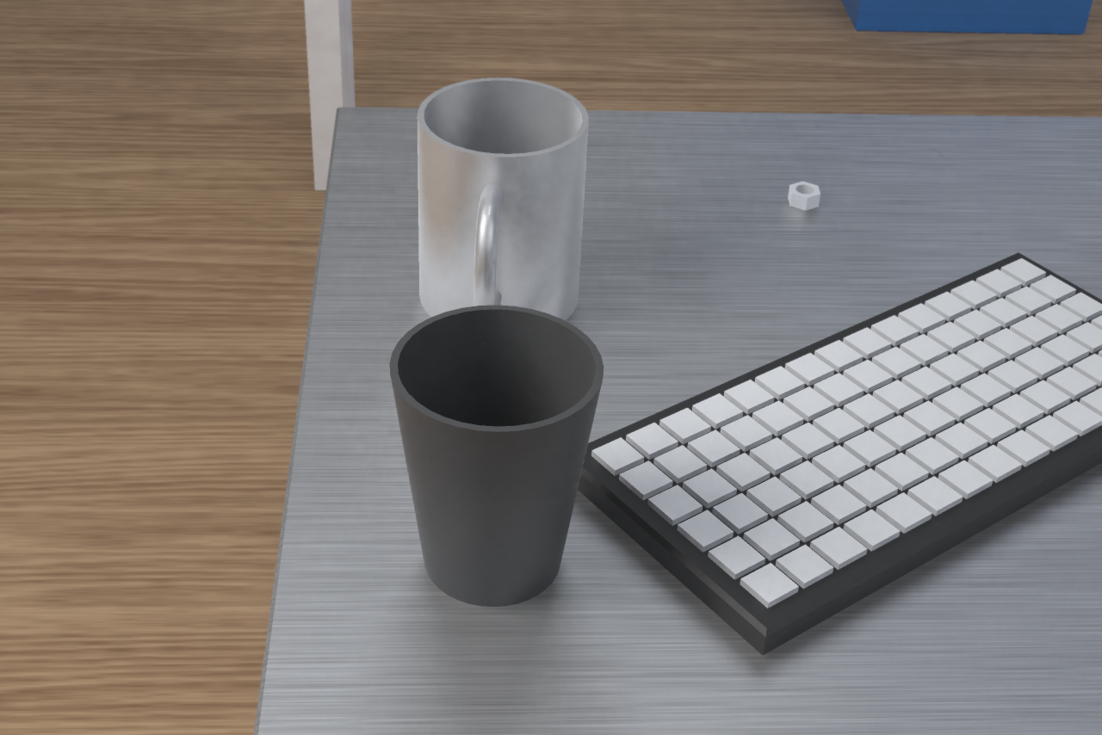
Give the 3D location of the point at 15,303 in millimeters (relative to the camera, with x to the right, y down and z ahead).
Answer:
(-646, -77, 1902)

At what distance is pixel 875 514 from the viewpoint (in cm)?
64.9

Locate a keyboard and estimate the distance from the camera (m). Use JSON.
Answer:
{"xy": [863, 449], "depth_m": 0.683}

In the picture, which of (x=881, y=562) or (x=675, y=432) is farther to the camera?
(x=675, y=432)

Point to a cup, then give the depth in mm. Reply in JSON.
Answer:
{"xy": [493, 474], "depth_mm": 568}

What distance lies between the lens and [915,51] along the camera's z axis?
8.490 ft

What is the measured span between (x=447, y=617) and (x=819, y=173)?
1.364 feet

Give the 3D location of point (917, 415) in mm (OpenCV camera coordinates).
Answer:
(164, 21, 704)

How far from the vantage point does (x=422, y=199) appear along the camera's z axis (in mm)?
751

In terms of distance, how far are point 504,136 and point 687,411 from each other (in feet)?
0.600

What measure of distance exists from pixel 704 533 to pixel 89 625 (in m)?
0.995

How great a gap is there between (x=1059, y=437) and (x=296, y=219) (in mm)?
1514

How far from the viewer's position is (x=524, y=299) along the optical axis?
75.7 centimetres

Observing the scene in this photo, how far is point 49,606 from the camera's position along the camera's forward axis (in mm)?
1498

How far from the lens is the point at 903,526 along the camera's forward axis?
0.643 m

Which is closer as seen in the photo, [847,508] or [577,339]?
[577,339]

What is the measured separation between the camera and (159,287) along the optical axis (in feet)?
6.367

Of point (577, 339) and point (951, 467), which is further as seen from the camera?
point (951, 467)

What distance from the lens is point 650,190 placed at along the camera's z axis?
0.891 m
